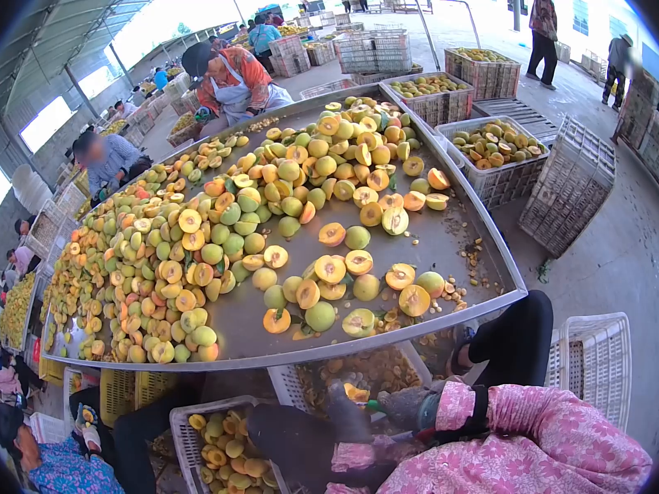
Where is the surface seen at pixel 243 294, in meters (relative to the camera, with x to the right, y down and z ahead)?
(-0.222, 0.122, 0.622)

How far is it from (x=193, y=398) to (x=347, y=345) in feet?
2.819

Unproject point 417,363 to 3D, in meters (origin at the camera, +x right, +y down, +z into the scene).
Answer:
(0.207, 0.271, 0.524)

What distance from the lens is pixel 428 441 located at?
32.0cm

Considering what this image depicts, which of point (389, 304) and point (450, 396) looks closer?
point (450, 396)

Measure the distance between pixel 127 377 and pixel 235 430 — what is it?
2.340 ft

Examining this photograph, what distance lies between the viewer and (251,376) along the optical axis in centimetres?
87.6

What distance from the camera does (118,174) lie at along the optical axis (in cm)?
121.2

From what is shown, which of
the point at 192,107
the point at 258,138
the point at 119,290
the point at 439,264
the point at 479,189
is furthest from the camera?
the point at 192,107

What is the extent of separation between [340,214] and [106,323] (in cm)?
96.2

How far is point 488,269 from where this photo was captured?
1.654 feet

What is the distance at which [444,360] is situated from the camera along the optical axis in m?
0.746

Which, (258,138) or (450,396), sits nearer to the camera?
(450,396)

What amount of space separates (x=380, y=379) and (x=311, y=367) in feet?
0.842

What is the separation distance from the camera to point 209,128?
125.4 cm

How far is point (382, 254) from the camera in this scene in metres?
0.586

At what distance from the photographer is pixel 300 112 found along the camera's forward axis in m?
1.053

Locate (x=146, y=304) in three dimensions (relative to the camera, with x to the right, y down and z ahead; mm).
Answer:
(-533, 164, 585)

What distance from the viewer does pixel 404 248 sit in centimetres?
58.3

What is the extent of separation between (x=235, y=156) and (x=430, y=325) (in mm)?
1000

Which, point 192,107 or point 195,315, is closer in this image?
point 195,315

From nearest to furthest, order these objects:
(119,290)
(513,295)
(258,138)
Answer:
(513,295) < (119,290) < (258,138)

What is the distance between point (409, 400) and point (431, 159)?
2.214ft
